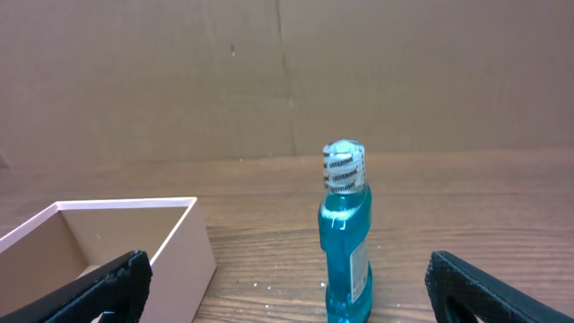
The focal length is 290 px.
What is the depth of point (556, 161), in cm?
49.1
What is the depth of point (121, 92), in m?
0.644
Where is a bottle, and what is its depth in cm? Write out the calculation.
Pixel: (345, 205)
Edge pixels: (319, 231), (368, 231)
Span in pixels = 368 - 319 = 49 px
Physical span ≈ 3.8 cm
Distance from the camera = focal length * physical span / span in pixels = 290 * 3.8 / 49 = 22.5 cm
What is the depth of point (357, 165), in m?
0.209
